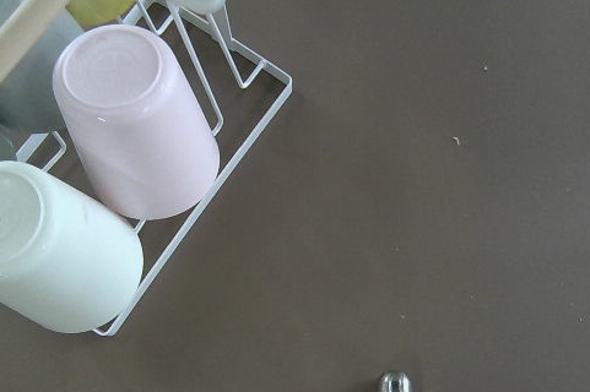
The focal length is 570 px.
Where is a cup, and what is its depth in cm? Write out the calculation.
Pixel: (22, 235)
Edges: (5, 304), (73, 188)
Apparent size = √((73 − 5)² + (304 − 188)²) = 134 px
Real size ≈ 6.3 cm
Depth = focal length × real size ÷ apparent size = 570 × 6.3 ÷ 134 = 26.8 cm
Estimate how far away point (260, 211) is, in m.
0.418
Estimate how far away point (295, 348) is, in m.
0.402
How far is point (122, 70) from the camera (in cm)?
26.1
